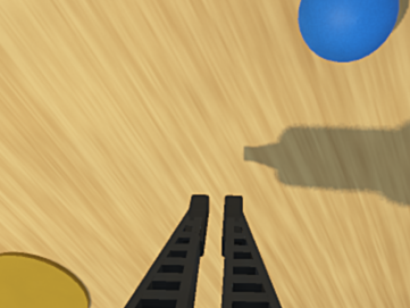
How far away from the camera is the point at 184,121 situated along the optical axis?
7.95 inches

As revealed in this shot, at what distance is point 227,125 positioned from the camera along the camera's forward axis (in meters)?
0.199

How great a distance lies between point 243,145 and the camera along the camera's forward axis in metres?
0.205

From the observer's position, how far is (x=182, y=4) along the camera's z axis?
6.62 inches

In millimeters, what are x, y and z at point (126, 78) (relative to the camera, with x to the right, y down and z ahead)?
(-44, -43, 193)

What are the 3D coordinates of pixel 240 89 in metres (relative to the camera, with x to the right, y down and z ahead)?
(0.021, -0.037, 0.187)

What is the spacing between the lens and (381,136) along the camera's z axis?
189 mm

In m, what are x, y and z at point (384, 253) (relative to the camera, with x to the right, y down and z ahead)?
(0.134, 0.073, 0.235)

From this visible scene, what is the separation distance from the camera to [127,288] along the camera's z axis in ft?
0.950

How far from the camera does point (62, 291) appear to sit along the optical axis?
0.968 ft

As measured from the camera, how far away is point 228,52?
0.581 ft

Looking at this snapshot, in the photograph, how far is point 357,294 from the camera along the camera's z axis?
261 mm
